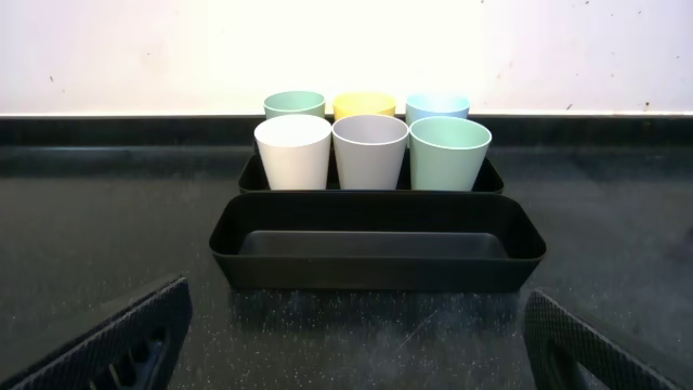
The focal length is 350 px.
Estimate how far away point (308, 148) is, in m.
0.33
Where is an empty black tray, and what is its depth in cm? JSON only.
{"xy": [379, 260], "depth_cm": 25.8}
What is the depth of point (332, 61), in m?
0.44
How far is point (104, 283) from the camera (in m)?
0.30
